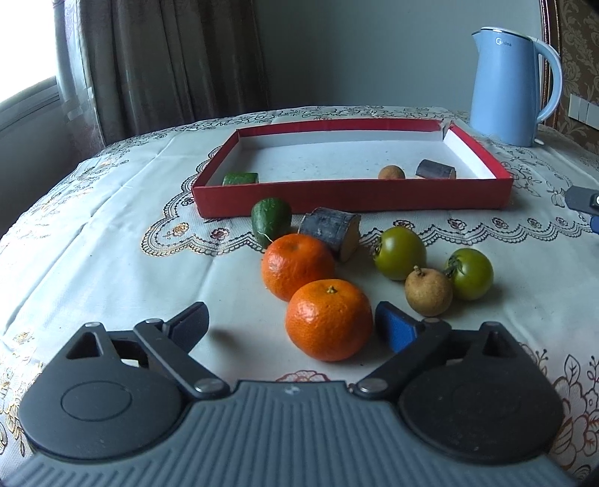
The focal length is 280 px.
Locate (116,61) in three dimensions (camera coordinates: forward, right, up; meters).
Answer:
(0.574, -0.514, 0.518)

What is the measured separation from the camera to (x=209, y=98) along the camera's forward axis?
929 millimetres

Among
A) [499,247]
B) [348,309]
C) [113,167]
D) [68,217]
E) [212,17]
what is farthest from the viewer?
[212,17]

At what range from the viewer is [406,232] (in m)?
0.17

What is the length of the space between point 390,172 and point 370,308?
166 mm

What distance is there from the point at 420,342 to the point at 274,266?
9.9 cm

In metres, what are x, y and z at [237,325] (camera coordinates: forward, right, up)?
(0.162, -0.033, -0.053)

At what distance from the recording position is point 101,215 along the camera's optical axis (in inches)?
11.69

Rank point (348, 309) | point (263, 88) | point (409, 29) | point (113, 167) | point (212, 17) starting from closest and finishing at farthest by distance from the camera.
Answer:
point (348, 309) < point (113, 167) < point (409, 29) < point (212, 17) < point (263, 88)

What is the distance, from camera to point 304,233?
191mm

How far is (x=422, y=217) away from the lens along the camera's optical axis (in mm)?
230

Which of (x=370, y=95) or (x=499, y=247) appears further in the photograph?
(x=370, y=95)

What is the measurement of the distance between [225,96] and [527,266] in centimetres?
123.3

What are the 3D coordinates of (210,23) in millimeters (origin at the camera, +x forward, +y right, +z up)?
(892, -347, 912)

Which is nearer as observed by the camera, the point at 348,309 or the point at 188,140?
the point at 348,309

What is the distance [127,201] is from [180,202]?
0.296 feet

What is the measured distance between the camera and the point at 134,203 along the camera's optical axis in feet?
1.00

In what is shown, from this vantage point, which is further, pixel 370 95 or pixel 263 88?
pixel 263 88

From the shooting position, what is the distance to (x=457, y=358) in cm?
8.1

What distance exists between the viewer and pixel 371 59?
962mm

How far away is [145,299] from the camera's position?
183mm

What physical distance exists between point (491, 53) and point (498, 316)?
505mm

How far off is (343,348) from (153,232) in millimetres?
215
